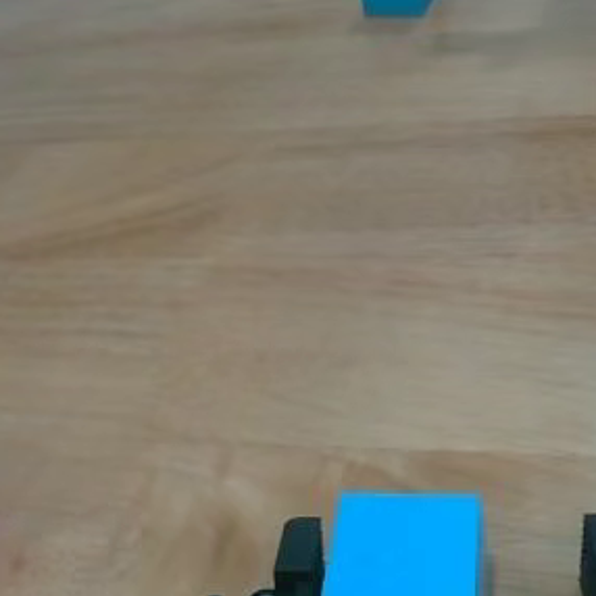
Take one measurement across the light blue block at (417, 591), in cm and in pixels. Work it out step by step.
True span ≈ 3.1 cm
Edge pixels: (319, 591), (484, 591)
Span in pixels = 484 - 319 = 165 px
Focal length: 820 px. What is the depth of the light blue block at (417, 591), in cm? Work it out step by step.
Distance from the camera = focal length × true span / span in pixels = 820 × 3.1 / 165 = 15.4 cm
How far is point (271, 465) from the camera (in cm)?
21.9
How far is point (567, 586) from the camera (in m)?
0.183
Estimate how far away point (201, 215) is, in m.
0.302
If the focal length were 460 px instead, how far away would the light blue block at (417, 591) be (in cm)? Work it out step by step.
Distance from the camera = focal length × true span / span in pixels = 460 × 3.1 / 165 = 8.6 cm
